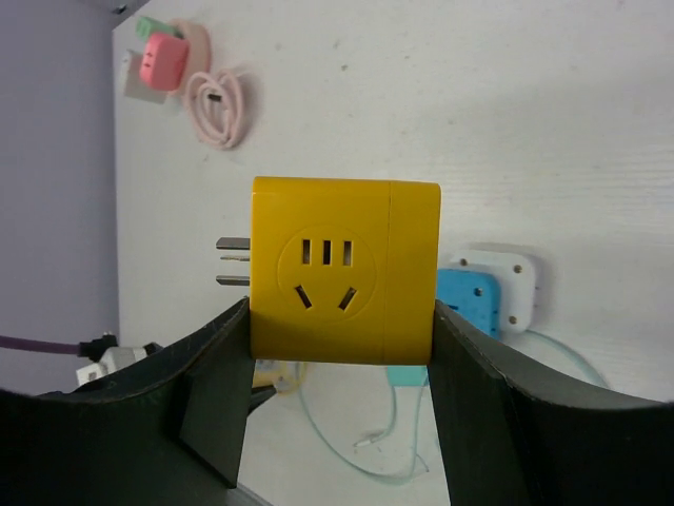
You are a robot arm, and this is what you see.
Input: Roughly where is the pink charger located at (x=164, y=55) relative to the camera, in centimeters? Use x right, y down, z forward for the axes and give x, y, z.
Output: (-21.7, -24.5, 49.2)
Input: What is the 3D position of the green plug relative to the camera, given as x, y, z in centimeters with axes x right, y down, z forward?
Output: (-24.5, -28.5, 50.1)
